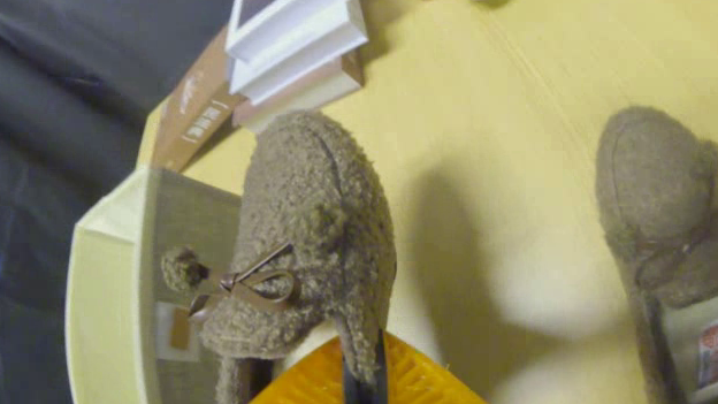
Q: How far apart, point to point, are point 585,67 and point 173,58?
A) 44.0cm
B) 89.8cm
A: B)
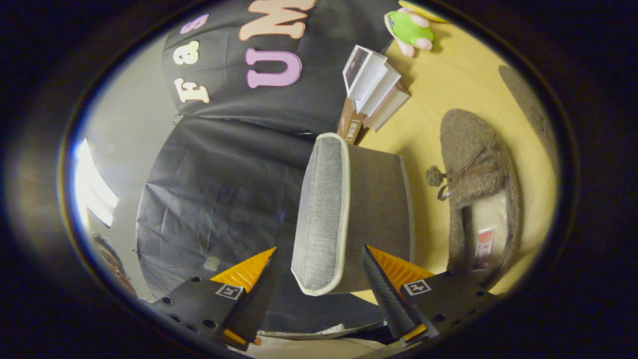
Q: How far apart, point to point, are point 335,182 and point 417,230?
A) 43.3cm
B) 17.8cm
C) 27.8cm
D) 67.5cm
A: B)
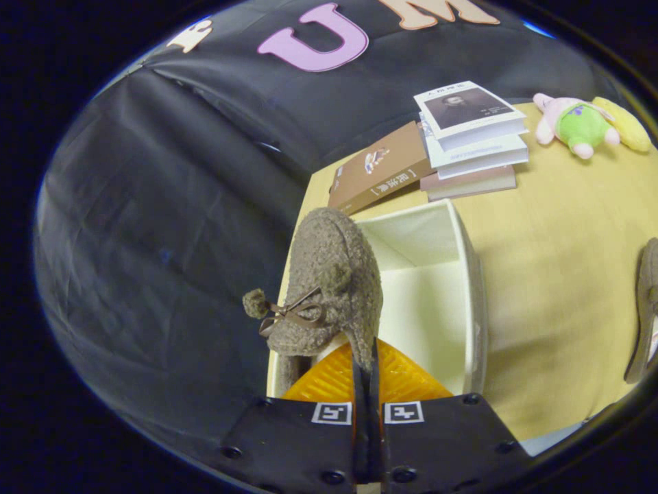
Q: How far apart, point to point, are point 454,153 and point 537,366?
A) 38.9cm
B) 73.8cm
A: A)
